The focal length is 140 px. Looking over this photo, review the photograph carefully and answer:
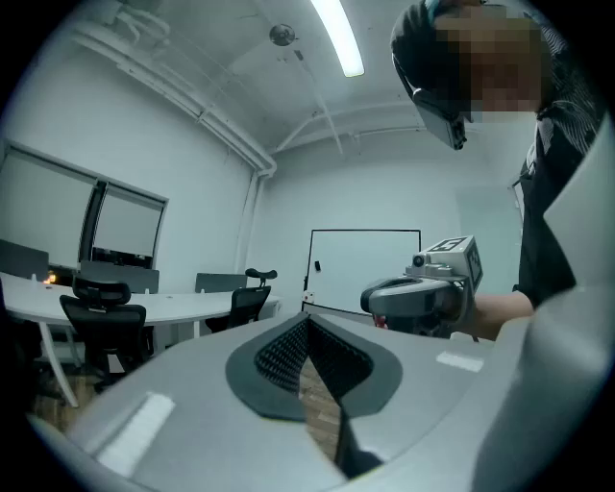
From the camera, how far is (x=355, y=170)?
6.426 feet

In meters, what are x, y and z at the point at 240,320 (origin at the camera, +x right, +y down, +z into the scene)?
(-0.691, 0.817, 1.355)

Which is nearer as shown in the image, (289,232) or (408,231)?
(408,231)

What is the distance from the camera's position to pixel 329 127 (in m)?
1.943

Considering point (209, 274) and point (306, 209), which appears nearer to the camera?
point (209, 274)

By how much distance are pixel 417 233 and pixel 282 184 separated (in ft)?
7.068

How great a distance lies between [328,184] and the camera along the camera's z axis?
6.836 ft

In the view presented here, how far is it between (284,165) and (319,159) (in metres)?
0.675

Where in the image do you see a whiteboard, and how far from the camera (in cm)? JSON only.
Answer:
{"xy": [365, 269], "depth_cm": 147.4}

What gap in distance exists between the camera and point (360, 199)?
6.075ft

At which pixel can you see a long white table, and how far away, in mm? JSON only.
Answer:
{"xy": [183, 306], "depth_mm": 1041}

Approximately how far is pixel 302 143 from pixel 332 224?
1.505 meters

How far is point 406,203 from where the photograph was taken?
1602mm

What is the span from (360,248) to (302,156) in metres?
1.974

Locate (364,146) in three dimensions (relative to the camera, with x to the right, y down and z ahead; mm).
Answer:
(939, -1557, 1973)

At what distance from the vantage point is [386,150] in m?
1.818

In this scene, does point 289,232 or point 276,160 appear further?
point 276,160

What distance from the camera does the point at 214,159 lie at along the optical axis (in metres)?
1.676

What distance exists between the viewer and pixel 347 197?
1929 mm
